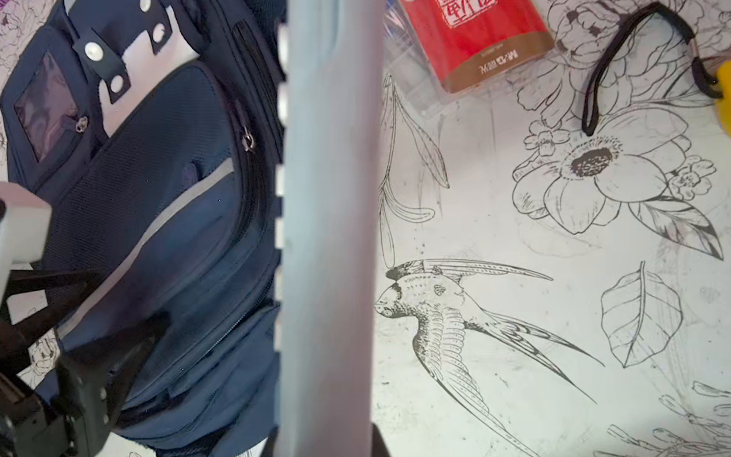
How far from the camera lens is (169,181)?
0.881 ft

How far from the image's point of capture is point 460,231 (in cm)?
29.3

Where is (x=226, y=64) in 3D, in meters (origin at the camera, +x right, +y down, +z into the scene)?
(-0.103, -0.114, 0.281)

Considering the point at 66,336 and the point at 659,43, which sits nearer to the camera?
the point at 659,43

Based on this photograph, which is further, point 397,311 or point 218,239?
point 397,311

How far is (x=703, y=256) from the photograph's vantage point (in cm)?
25.2

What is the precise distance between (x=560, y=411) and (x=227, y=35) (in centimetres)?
33.2

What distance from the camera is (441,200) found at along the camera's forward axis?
29.8cm

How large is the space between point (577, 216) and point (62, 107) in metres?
0.450

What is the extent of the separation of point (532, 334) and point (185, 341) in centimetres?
22.9

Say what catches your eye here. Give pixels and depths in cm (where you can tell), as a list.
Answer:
- clear case (457, 3)
- bag (164, 153): 27.5 cm
- pale blue-grey calculator (328, 184)

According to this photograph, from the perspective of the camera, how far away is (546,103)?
281mm

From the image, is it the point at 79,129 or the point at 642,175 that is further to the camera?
the point at 79,129

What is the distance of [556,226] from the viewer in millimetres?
275

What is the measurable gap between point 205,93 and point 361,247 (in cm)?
25.1

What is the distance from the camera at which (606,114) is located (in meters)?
0.269

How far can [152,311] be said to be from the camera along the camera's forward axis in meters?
0.248

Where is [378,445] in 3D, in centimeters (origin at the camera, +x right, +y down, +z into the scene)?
(0.2, 3.7, 7.3)
